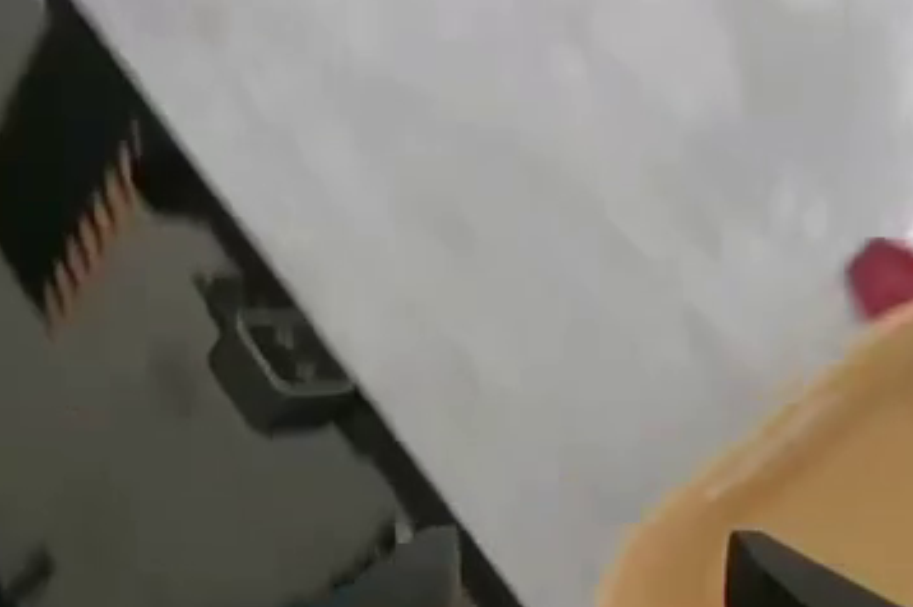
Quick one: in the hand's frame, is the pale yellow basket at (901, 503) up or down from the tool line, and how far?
Down: 2.5 in
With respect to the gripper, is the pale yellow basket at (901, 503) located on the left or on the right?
right
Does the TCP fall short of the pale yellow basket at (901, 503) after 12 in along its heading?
No
